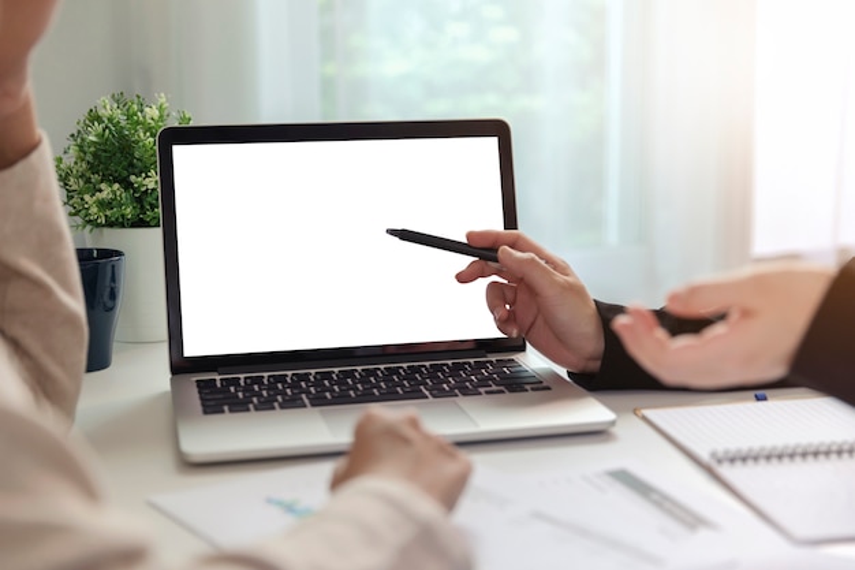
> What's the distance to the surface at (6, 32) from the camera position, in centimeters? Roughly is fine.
107
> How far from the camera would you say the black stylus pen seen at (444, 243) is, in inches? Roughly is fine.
50
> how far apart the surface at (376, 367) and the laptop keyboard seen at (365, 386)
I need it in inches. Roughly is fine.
2
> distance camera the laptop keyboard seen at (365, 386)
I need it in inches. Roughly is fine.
48
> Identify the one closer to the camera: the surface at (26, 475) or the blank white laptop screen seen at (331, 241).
surface at (26, 475)
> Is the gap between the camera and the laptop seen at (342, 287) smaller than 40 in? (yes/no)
No
